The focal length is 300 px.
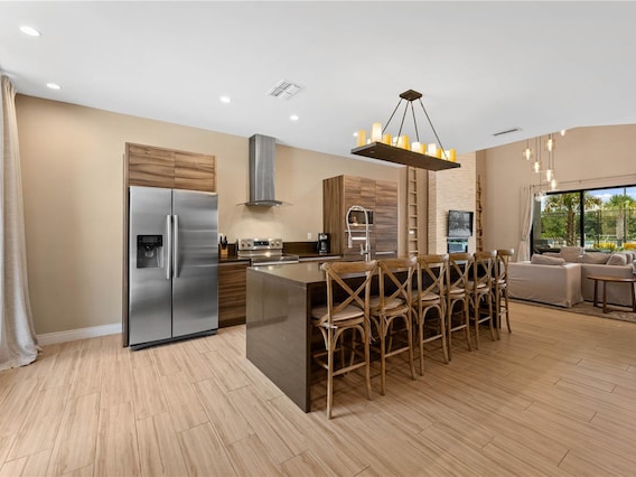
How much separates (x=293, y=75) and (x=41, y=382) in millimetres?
3556

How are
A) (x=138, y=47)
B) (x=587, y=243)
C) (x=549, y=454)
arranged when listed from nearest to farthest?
(x=549, y=454) < (x=138, y=47) < (x=587, y=243)

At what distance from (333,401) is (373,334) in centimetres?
112

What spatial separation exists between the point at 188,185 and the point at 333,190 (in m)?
2.57

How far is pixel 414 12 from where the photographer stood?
6.89 ft

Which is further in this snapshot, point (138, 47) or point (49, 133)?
point (49, 133)

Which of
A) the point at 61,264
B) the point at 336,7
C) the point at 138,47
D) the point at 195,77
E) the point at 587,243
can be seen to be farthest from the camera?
the point at 587,243

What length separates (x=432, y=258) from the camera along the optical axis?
2.74 m

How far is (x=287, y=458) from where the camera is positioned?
1684 millimetres

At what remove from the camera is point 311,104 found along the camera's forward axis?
3.61 metres

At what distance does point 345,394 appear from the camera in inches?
92.3

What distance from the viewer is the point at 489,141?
4.86 meters

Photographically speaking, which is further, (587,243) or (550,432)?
(587,243)

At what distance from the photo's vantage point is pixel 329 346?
206cm

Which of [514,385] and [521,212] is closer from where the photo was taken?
[514,385]

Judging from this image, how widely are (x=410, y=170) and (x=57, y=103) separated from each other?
656 cm

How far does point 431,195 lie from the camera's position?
765 centimetres

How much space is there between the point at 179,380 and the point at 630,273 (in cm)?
638

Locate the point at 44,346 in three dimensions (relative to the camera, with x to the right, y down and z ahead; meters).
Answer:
(-3.07, 1.22, 3.42)

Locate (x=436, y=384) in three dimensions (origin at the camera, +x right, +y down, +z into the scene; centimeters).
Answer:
(99, 122, 247)

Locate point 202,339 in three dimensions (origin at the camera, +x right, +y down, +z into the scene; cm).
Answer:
(-139, 123, 363)

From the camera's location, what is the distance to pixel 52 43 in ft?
8.22

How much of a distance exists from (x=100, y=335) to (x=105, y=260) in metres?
0.93
